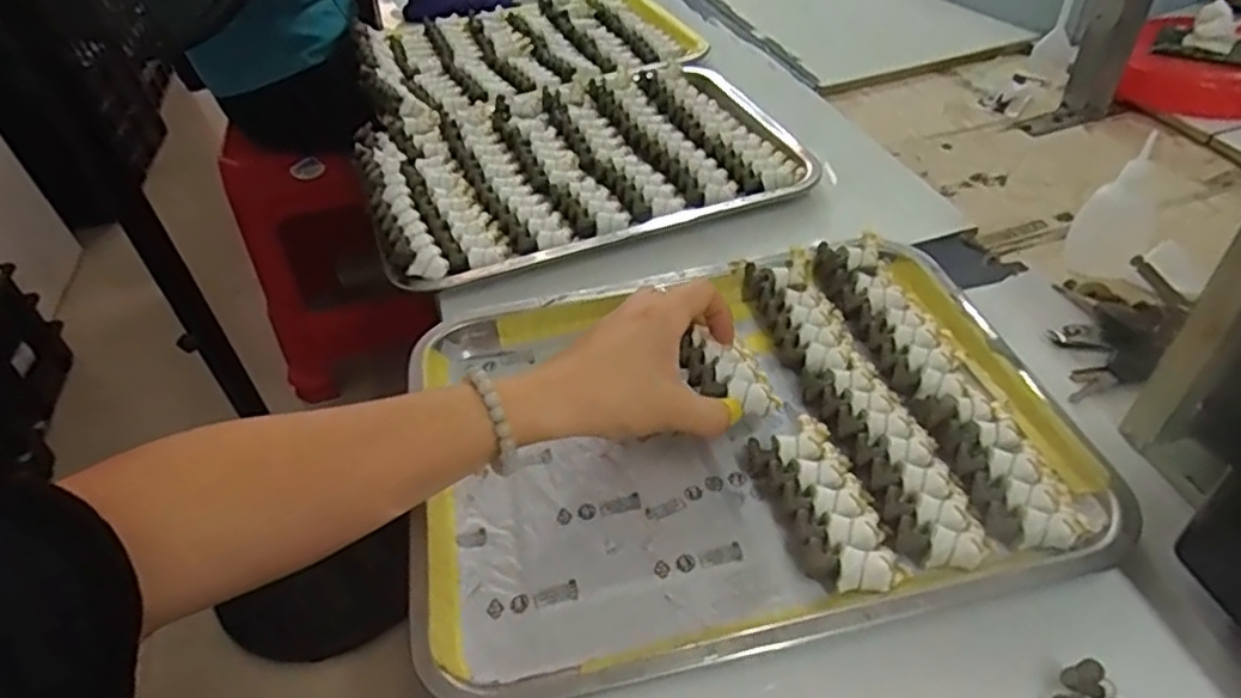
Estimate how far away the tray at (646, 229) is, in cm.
62.7
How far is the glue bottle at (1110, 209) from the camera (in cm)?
49.4
